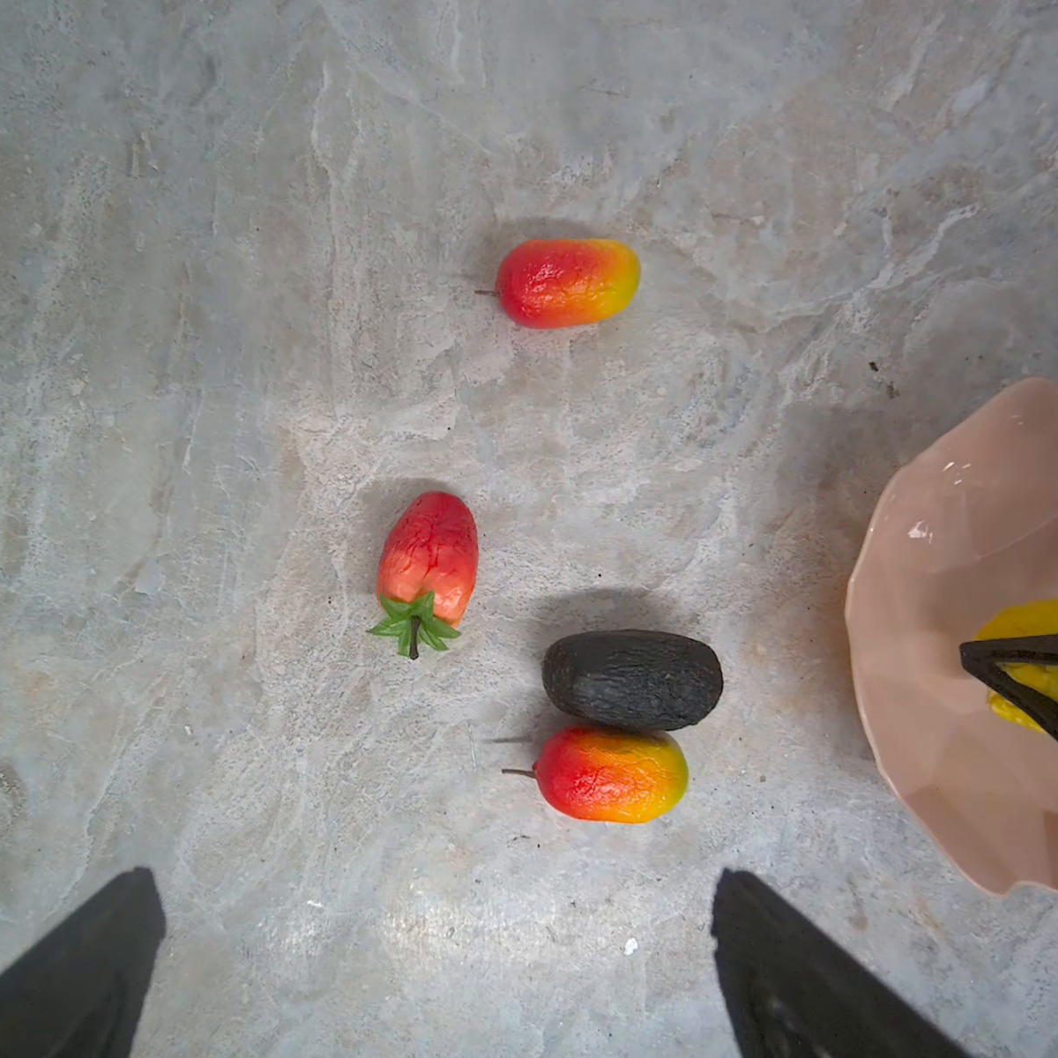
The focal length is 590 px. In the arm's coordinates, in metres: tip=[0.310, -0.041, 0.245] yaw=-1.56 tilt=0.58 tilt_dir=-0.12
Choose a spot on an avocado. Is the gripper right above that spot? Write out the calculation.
Avocado: pixel (643, 681)
Where the gripper would land: (400, 700)
Error right in the picture ~ 0.121 m
Error up in the picture ~ 0.012 m
Picture right, in the arm's axes = (cos(yaw), sin(yaw)) = (cos(-1.56), sin(-1.56)) = (0.011, -1.000)
Picture up, in the arm's axes = (-sin(yaw), cos(yaw)) = (1.000, 0.011)
Move = error right * picture right + error up * picture up = 0.121 * (0.011, -1.000) + 0.012 * (1.000, 0.011) = (0.013, -0.121) m
Goal = tip + move = (0.310, -0.041) + (0.013, -0.121) = (0.323, -0.162) m
Distance to move = sqrt(0.013**2 + (-0.121)**2) = 0.122 m
Lined up (within 0.02 m)? 0.122 >= 0.02, so no
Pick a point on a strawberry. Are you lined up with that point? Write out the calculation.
Strawberry: pixel (425, 582)
Where the gripper would land: (400, 700)
Error right in the picture ~ 0.011 m
Error up in the picture ~ 0.058 m
Picture right, in the arm's axes = (cos(yaw), sin(yaw)) = (cos(-1.56), sin(-1.56)) = (0.011, -1.000)
Picture up, in the arm's axes = (-sin(yaw), cos(yaw)) = (1.000, 0.011)
Move = error right * picture right + error up * picture up = 0.011 * (0.011, -1.000) + 0.058 * (1.000, 0.011) = (0.058, -0.010) m
Goal = tip + move = (0.310, -0.041) + (0.058, -0.010) = (0.368, -0.051) m
Distance to move = sqrt(0.058**2 + (-0.010)**2) = 0.059 m
Lined up (within 0.02 m)? 0.059 >= 0.02, so no
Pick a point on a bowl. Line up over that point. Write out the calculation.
Bowl: pixel (1002, 526)
Where the gripper would land: (400, 700)
Error right in the picture ~ 0.364 m
Error up in the picture ~ 0.091 m
Picture right, in the arm's axes = (cos(yaw), sin(yaw)) = (cos(-1.56), sin(-1.56)) = (0.011, -1.000)
Picture up, in the arm's axes = (-sin(yaw), cos(yaw)) = (1.000, 0.011)
Move = error right * picture right + error up * picture up = 0.364 * (0.011, -1.000) + 0.091 * (1.000, 0.011) = (0.095, -0.363) m
Goal = tip + move = (0.310, -0.041) + (0.095, -0.363) = (0.405, -0.404) m
Distance to move = sqrt(0.095**2 + (-0.363)**2) = 0.375 m
Lined up to begin with (within 0.02 m)? 0.375 >= 0.02, so no
